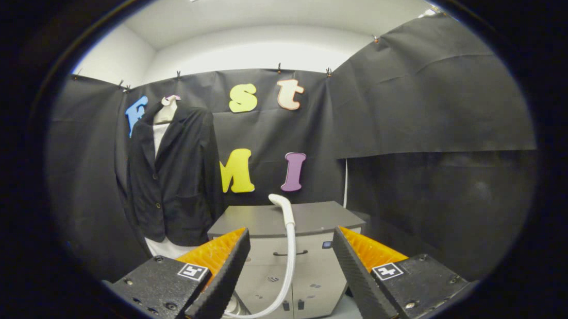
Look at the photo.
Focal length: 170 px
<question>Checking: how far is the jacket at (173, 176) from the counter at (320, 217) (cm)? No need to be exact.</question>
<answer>About 60 cm</answer>
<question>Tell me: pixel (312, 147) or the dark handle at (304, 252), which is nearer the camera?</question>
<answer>The dark handle at (304, 252)</answer>
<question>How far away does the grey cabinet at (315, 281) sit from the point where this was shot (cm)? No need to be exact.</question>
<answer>About 46 cm</answer>
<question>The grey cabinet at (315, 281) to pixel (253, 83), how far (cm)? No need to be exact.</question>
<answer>About 143 cm</answer>
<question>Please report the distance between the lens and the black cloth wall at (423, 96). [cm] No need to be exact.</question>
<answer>About 43 cm</answer>
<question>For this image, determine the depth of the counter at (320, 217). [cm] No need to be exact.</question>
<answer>About 60 cm</answer>
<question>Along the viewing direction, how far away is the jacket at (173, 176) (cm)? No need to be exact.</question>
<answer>About 53 cm</answer>
